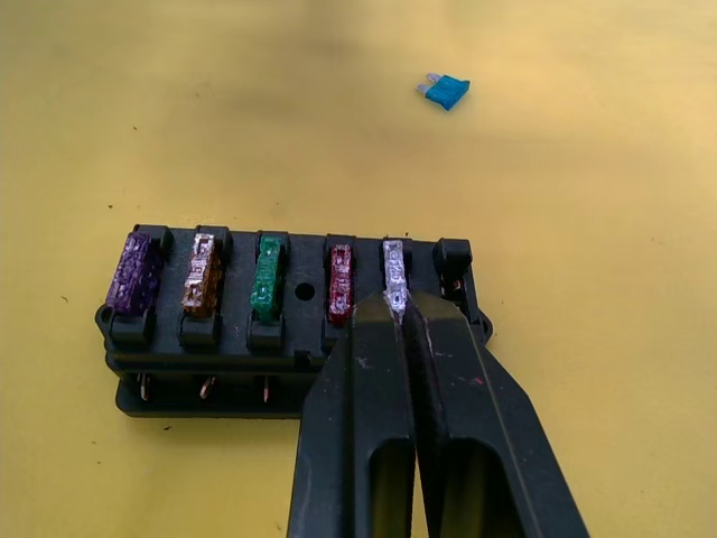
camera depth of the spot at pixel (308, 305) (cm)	11.4
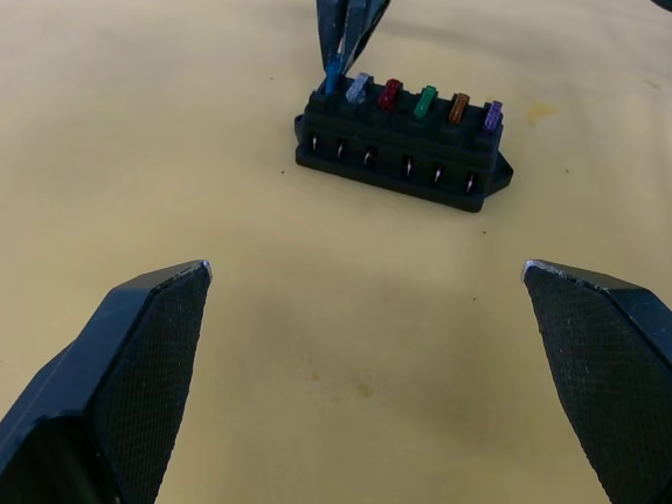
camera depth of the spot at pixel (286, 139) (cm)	24.5
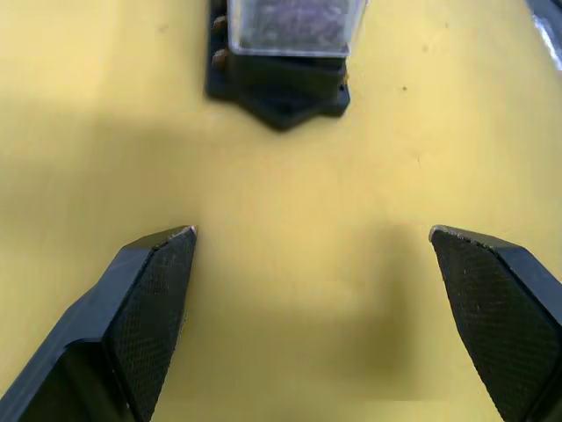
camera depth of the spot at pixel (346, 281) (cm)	10.5
